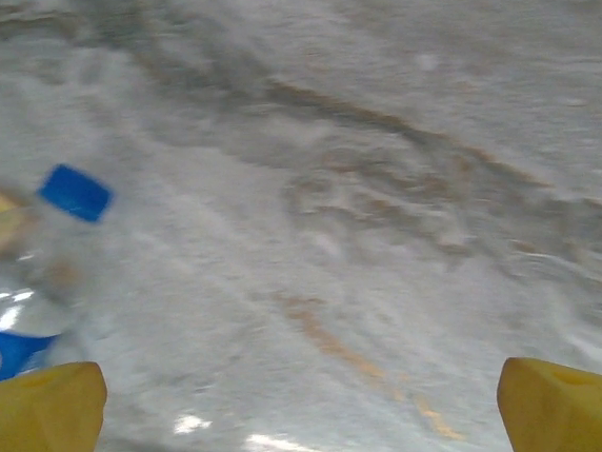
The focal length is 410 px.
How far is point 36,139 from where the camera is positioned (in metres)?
0.234

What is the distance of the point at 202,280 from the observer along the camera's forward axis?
0.745ft

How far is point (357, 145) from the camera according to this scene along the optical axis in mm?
230

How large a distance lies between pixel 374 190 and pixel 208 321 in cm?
11.6

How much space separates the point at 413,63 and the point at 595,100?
102 mm

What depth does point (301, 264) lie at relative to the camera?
8.91 inches

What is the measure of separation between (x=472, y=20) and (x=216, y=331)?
0.224 meters

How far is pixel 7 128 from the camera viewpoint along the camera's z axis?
0.770 feet

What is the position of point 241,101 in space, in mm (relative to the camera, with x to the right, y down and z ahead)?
(-34, -70, 233)

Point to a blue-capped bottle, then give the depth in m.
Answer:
(15, 293), 0.211 m

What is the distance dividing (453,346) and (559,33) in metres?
0.183

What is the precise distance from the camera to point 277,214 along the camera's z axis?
22.8 cm

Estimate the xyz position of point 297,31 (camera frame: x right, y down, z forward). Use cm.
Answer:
(-0.2, -11.0, 23.4)

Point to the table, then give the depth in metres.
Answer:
(373,187), 0.228 metres

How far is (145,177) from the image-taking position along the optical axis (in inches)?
9.10

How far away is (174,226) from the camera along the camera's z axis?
0.229 meters
